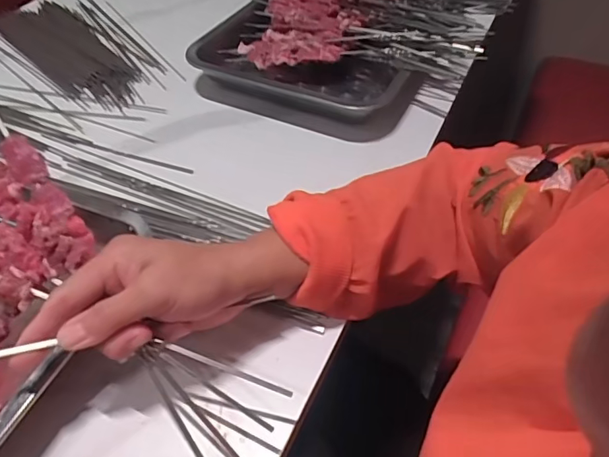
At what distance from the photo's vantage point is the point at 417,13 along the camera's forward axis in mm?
556

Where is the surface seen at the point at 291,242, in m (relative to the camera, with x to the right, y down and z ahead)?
(-0.009, 0.009, 0.330)

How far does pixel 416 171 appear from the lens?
37.3 cm

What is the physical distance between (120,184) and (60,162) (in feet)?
0.263

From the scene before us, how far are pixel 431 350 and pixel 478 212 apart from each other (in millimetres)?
452

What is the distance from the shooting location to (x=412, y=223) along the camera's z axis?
1.141 ft

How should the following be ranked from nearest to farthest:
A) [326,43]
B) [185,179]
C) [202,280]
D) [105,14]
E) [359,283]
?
[202,280]
[359,283]
[185,179]
[326,43]
[105,14]

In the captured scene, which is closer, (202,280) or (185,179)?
(202,280)

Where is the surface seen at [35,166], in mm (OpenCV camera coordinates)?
(-173, -41, 311)

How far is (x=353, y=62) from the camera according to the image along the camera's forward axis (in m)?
0.574

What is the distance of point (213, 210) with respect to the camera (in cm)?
44.9

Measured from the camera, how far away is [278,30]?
60.3cm

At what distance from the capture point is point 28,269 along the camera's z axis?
0.987 feet

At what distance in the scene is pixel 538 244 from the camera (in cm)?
24.8

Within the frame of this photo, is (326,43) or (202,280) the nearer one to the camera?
(202,280)

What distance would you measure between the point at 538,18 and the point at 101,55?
0.817 meters

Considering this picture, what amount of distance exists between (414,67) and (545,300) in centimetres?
35.8

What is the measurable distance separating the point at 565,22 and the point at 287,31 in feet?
2.411

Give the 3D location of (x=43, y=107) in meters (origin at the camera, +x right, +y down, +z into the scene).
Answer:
(-0.313, -0.146, 0.573)

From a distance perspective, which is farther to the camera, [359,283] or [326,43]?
[326,43]

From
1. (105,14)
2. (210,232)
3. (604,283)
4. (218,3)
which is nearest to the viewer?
(604,283)

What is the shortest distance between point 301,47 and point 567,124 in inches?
41.98

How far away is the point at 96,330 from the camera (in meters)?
0.281
